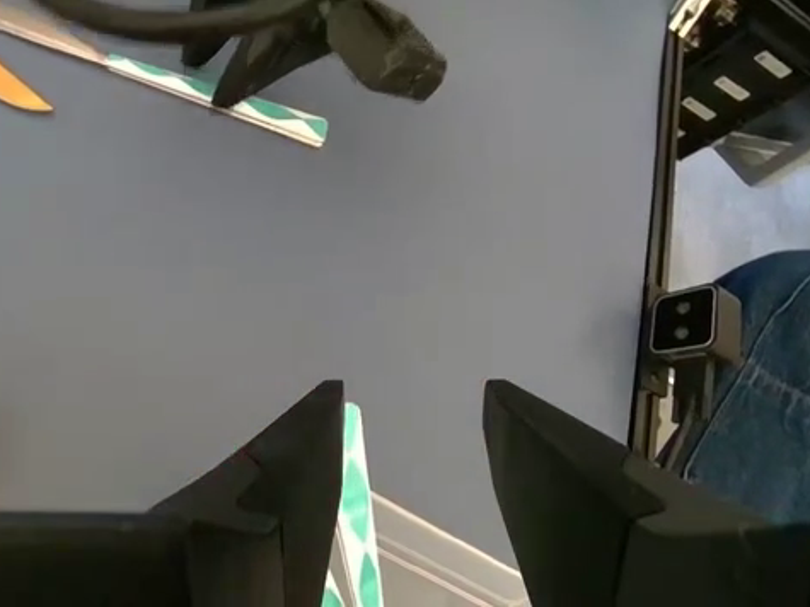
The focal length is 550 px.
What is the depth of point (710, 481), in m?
0.450
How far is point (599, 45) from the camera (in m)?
0.457
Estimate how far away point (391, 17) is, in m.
0.217
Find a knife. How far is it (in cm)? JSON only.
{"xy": [33, 26], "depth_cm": 27.5}
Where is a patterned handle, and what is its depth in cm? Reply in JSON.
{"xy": [282, 120], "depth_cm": 31.7}
